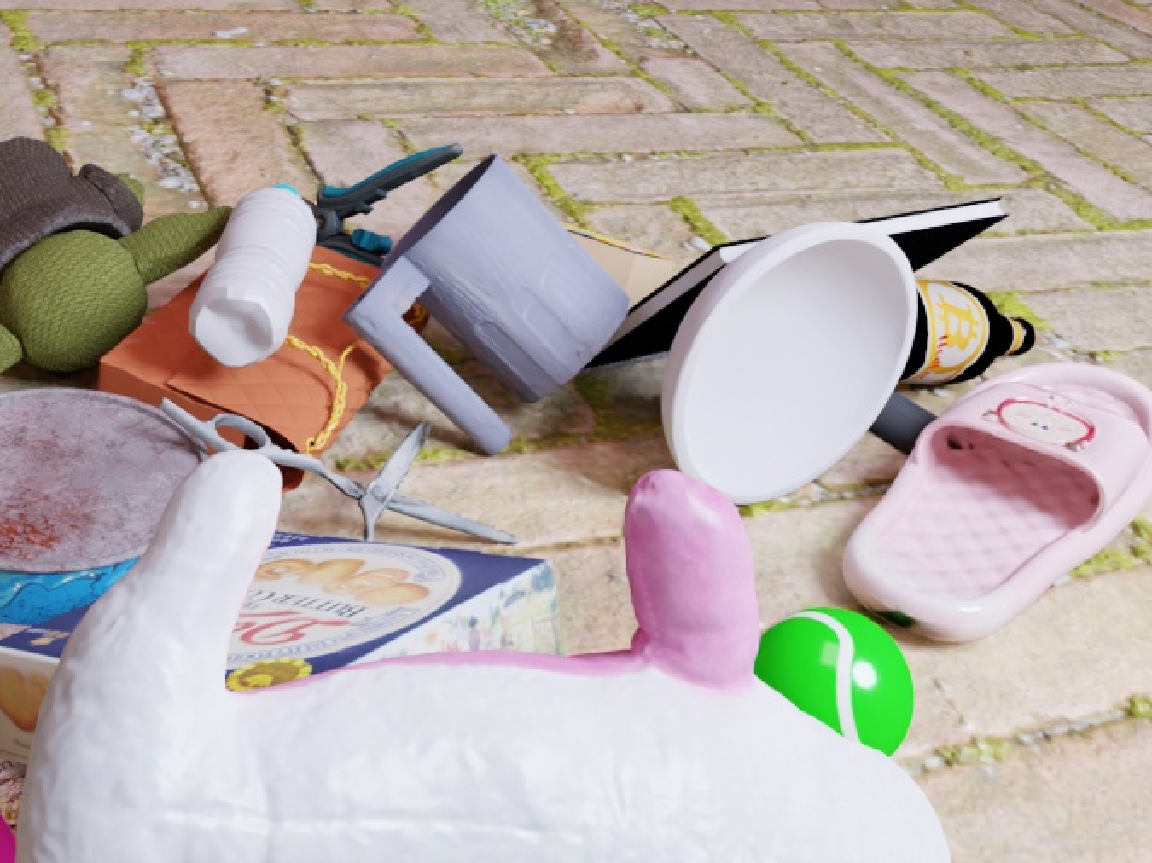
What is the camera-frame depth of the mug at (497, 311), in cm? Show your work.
Edge pixels: (410, 383), (566, 228)
True size across the view ≈ 11.1 cm
Size in the image = √((566 − 410)² + (383 − 228)²) = 220 px
Focal length ≈ 1570 px
Depth = focal length × true size ÷ size in the image = 1570 × 11.1 ÷ 220 = 79.2 cm
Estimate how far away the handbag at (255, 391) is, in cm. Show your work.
Edge pixels: (98, 364), (390, 364)
True size across the view ≈ 14.7 cm
Size in the image = 390 − 98 = 292 px
Depth = focal length × true size ÷ size in the image = 1570 × 14.7 ÷ 292 = 79.0 cm
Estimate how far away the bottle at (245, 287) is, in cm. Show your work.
Edge pixels: (285, 184), (224, 366)
True size across the view ≈ 9.2 cm
Size in the image = √((285 − 224)² + (366 − 184)²) = 192 px
Depth = focal length × true size ÷ size in the image = 1570 × 9.2 ÷ 192 = 75.2 cm
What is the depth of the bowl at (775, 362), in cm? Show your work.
Edge pixels: (785, 230), (785, 495)
True size across the view ≈ 12.8 cm
Size in the image = 495 − 230 = 265 px
Depth = focal length × true size ÷ size in the image = 1570 × 12.8 ÷ 265 = 75.8 cm
